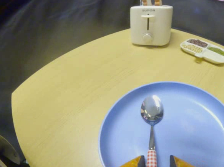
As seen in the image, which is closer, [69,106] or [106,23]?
[69,106]

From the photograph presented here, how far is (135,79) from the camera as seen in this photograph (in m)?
0.29

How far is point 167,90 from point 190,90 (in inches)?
1.73

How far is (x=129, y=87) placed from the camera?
0.27 meters

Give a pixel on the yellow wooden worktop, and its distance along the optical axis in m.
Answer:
(66, 92), 0.311 m

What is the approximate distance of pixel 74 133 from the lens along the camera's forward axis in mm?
215

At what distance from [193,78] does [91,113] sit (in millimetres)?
248

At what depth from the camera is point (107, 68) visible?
0.35m

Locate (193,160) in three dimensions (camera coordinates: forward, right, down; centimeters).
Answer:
(11.3, 10.3, 12.1)

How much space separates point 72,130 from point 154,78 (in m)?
0.22

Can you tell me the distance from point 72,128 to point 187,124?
212 mm

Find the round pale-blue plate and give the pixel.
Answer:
(205,126)

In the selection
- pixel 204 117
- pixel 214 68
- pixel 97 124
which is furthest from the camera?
pixel 214 68

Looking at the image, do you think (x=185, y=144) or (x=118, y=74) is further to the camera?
(x=118, y=74)

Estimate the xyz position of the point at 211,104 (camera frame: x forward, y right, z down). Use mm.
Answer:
(165, 170, 37)

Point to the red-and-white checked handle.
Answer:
(152, 157)

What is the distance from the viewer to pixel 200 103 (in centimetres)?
18.1

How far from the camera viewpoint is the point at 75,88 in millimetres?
314

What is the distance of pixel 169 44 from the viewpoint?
404 mm

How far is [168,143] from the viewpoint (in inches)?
5.76
